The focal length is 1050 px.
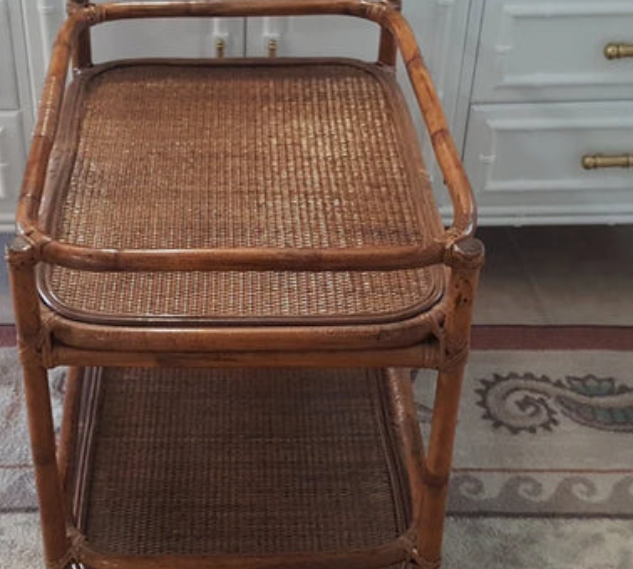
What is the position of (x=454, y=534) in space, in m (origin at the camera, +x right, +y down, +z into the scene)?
(0.16, 0.30, 1.26)

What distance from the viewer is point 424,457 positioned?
1027mm

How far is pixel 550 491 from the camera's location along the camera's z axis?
4.35ft

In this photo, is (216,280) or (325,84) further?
(325,84)

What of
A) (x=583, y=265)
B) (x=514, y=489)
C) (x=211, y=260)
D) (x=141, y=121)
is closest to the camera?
(x=211, y=260)

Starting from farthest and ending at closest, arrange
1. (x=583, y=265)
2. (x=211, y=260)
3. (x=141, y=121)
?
(x=583, y=265) > (x=141, y=121) > (x=211, y=260)

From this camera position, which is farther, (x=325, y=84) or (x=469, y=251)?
(x=325, y=84)

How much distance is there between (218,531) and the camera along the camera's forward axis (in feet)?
3.61

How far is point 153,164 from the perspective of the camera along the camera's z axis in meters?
1.02

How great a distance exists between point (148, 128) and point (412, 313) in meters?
0.38

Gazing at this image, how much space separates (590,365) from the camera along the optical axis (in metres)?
1.52

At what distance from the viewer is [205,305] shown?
34.5 inches

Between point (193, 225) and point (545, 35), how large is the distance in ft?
2.10

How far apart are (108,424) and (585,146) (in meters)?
0.75

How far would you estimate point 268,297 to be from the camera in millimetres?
890

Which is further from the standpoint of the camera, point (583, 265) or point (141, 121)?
point (583, 265)

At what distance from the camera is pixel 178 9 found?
1170 millimetres

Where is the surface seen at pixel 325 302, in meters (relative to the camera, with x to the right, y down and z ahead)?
(0.01, 0.01, 0.89)

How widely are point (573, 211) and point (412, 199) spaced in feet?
1.97

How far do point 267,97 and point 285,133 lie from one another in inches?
3.1

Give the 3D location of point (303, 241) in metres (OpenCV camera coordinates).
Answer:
(-0.01, -0.04, 0.92)

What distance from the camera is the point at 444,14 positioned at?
1.34 metres

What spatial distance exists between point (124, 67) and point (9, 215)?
1.19ft
